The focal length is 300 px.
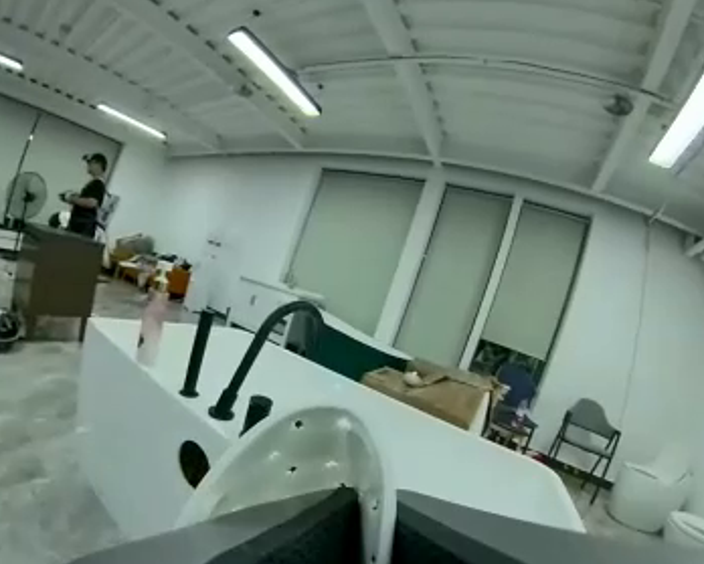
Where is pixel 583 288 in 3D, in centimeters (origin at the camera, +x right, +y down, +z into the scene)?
(234.9, -1.3, 269.0)

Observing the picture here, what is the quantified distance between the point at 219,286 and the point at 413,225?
9.996 ft

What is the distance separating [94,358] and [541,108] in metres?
3.332

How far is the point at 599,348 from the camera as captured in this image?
248.8cm

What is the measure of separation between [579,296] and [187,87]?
17.414 ft

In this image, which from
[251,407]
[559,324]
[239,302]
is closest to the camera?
[251,407]

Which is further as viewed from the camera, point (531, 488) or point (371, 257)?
point (371, 257)

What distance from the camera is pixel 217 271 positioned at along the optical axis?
4.560 meters

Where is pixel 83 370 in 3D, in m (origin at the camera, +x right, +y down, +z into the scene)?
(-0.910, 0.266, 0.807)

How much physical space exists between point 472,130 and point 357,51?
4.558ft

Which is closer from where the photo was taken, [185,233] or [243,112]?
[243,112]

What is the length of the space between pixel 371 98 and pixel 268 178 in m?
2.250

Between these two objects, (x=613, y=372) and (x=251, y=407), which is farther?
(x=613, y=372)

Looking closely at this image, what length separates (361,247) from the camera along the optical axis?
3.958 metres

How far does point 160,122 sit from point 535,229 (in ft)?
17.844

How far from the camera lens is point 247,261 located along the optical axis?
4526mm

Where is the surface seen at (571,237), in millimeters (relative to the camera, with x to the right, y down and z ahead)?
(2380, -559, 2956)

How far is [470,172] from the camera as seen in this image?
3480mm

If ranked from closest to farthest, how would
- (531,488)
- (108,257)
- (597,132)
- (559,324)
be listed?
1. (531,488)
2. (597,132)
3. (559,324)
4. (108,257)

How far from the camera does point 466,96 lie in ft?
8.361

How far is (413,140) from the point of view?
3.611 meters

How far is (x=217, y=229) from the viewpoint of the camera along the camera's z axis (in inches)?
194.74

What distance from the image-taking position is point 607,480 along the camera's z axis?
2097mm
